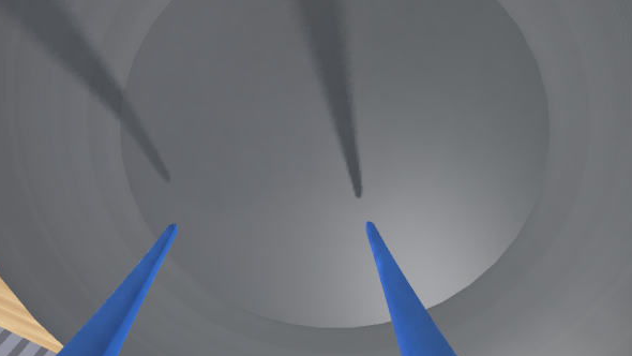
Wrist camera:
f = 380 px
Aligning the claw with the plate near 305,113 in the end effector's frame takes 11 mm right and 37 mm up.
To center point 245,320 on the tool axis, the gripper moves 12 mm left and 51 mm down.
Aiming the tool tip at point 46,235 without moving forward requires 82 mm left and 9 mm down.
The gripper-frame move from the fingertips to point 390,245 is 42 mm right, 12 mm down and 7 mm forward.
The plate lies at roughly 123 mm from the camera.
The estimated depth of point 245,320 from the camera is 153 mm.
